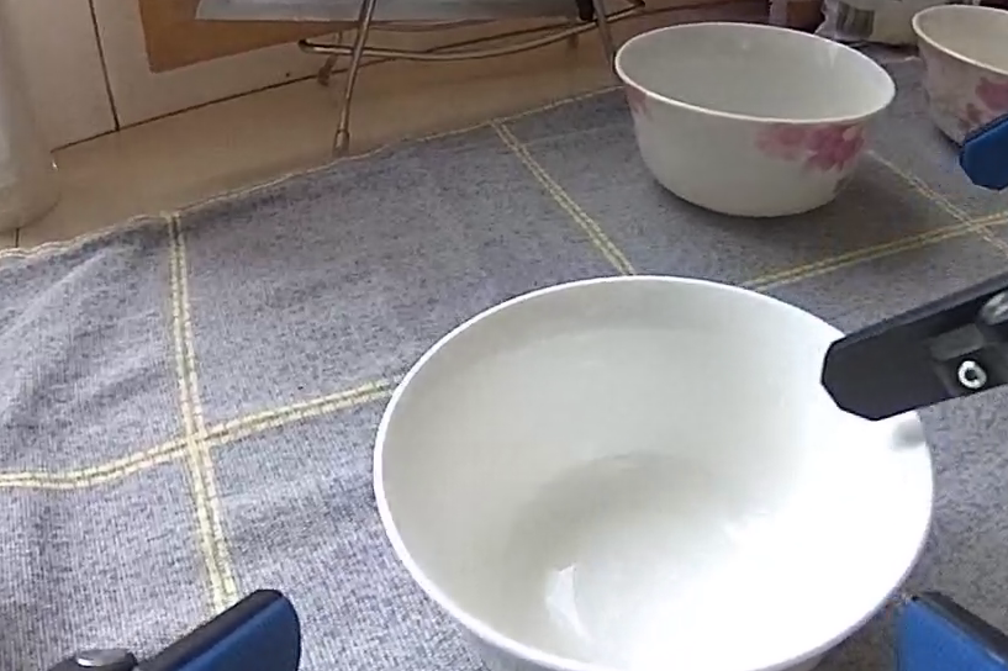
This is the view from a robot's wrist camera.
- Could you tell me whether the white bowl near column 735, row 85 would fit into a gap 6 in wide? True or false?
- true
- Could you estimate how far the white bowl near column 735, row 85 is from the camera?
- Roughly 15.3 in.
